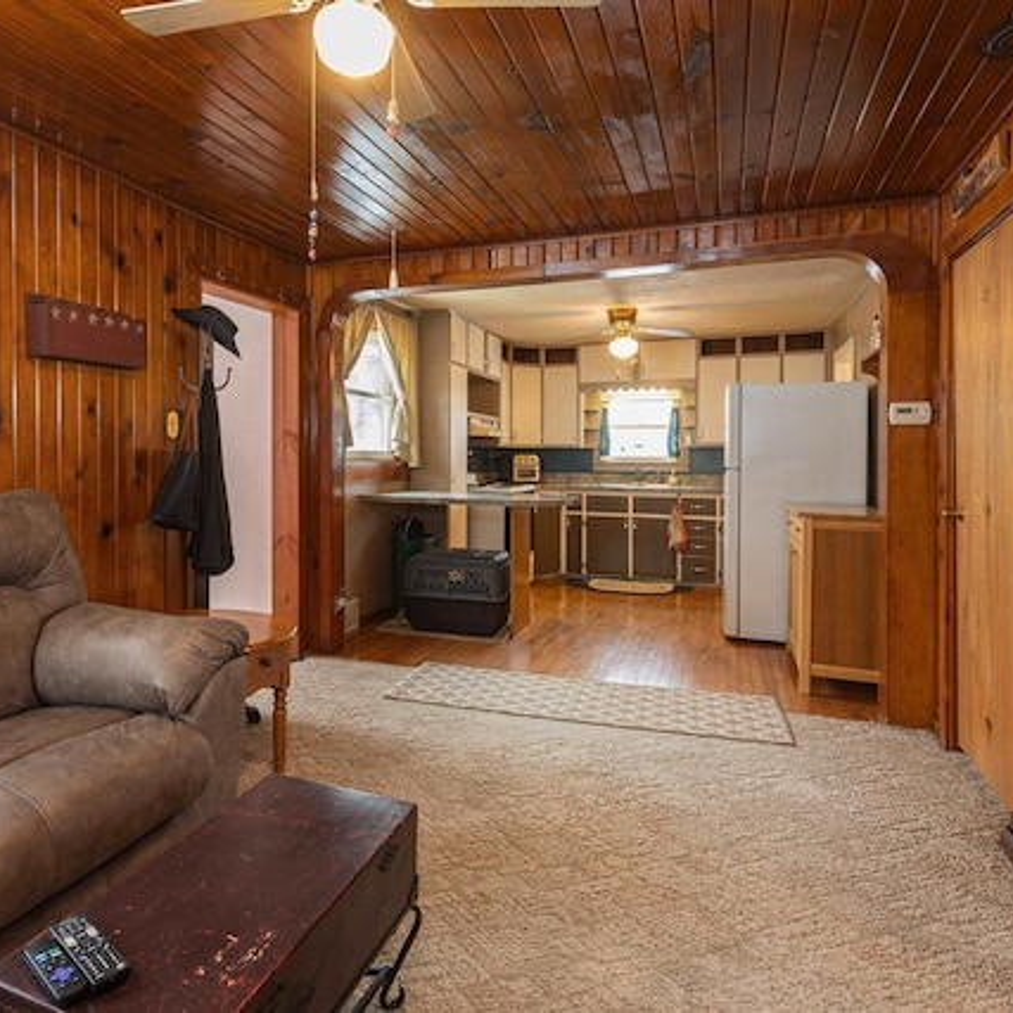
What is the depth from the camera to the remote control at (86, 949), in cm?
107.4
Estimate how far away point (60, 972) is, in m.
1.045
